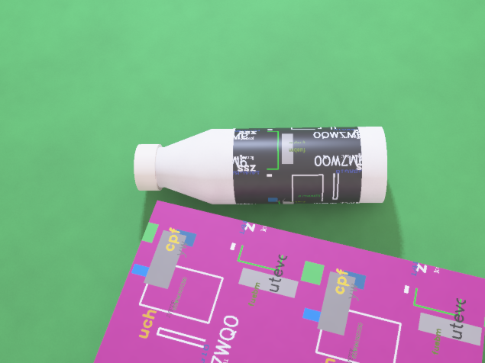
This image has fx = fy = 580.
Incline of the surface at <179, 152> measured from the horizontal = 21°
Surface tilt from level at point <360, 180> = 50°
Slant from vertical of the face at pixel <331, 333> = 90°
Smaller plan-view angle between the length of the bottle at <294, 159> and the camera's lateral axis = 2°
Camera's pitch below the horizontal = 64°
